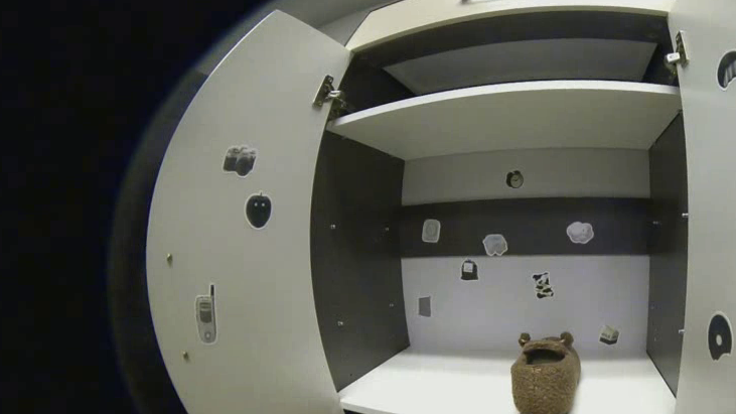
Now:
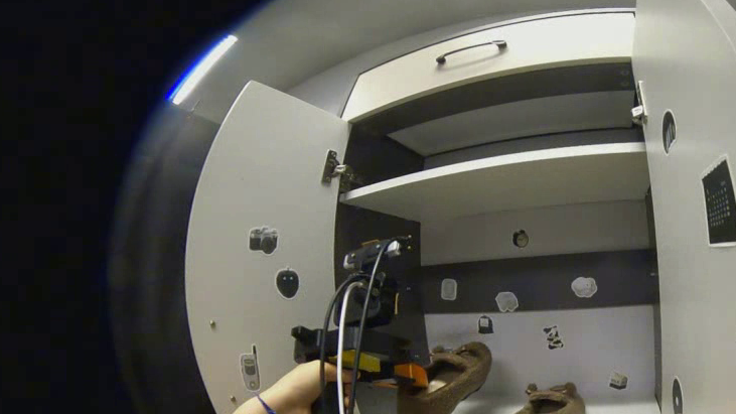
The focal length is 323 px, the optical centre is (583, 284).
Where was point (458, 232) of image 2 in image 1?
[446, 171]
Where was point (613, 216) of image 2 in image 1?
[614, 163]
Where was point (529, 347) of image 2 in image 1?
[515, 296]
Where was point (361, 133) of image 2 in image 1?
[361, 63]
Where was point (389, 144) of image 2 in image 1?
[384, 78]
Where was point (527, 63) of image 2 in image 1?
[558, 4]
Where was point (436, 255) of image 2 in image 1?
[419, 194]
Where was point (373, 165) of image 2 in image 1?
[364, 97]
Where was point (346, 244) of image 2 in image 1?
[326, 174]
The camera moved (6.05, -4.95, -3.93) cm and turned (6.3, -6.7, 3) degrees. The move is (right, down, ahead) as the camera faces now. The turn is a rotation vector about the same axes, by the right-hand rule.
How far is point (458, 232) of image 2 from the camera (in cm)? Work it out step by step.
Match in image 1: (446, 171)
Lens distortion: too large to triangulate
Depth by eye ≈ 69.0 cm
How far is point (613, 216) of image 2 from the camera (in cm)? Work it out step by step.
Match in image 1: (614, 163)
Lens distortion: too large to triangulate
Depth by eye ≈ 66.4 cm
